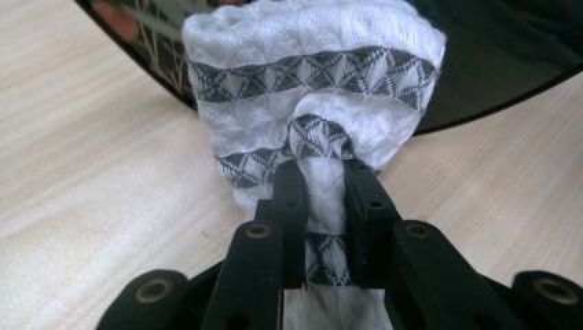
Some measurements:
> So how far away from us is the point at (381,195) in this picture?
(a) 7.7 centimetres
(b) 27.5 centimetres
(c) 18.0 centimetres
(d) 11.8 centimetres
a
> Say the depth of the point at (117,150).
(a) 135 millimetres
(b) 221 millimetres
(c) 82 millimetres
a
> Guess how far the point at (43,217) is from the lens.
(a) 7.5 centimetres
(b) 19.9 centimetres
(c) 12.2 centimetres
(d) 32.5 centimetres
c
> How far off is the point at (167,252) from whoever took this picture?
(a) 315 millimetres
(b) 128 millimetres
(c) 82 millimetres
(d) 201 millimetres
b
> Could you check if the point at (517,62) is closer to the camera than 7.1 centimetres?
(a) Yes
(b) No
b
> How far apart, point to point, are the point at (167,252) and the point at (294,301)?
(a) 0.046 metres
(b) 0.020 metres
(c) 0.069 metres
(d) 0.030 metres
c
